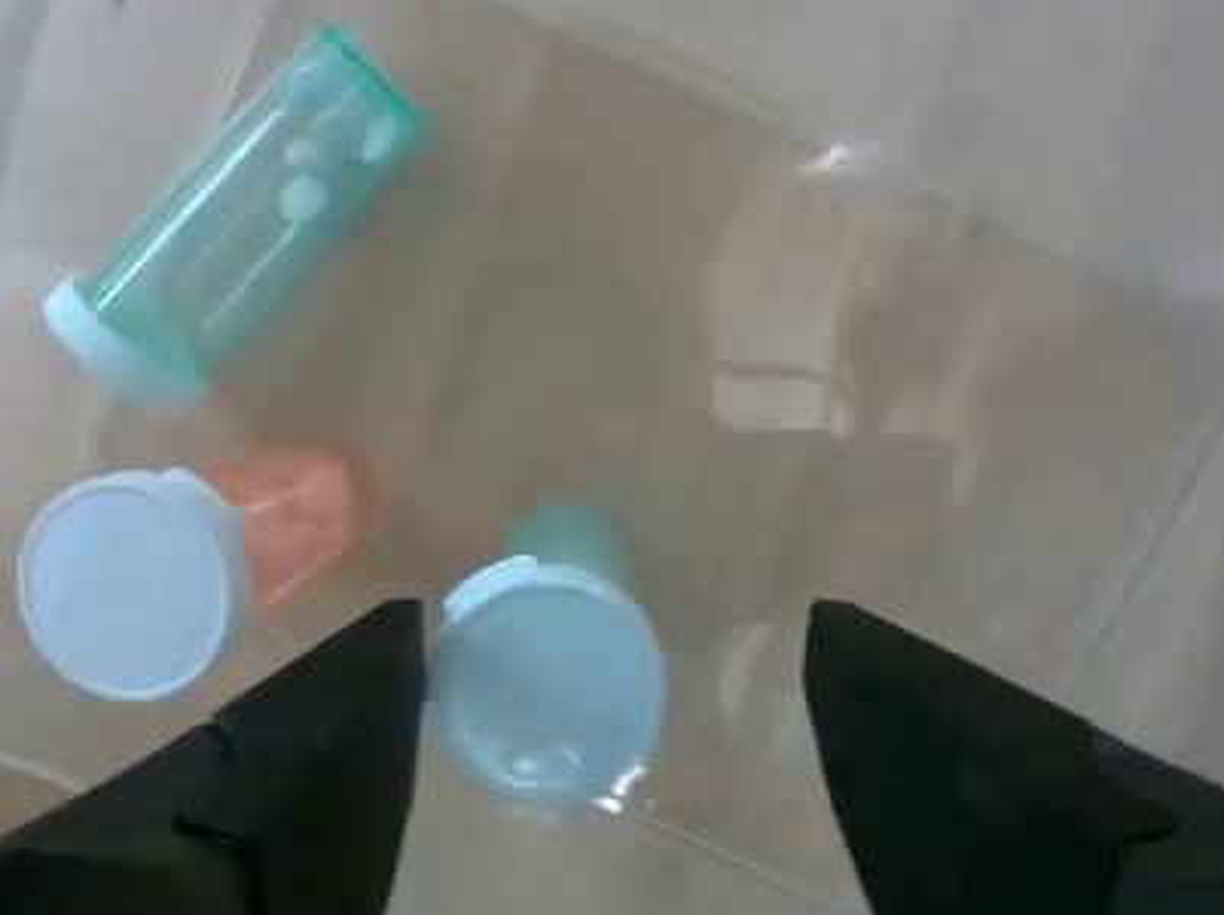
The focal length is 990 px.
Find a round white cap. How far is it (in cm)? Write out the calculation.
Position in the image: (160, 391)
Edges: (46, 299), (186, 407)
Span in the image = √((186 - 46)² + (407 - 299)²) = 177 px
Physical span ≈ 2.7 cm
Depth = focal length · physical span / span in the image = 990 · 2.7 / 177 = 15.1 cm
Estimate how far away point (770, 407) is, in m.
0.169
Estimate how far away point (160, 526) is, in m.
0.112
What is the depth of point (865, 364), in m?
0.167
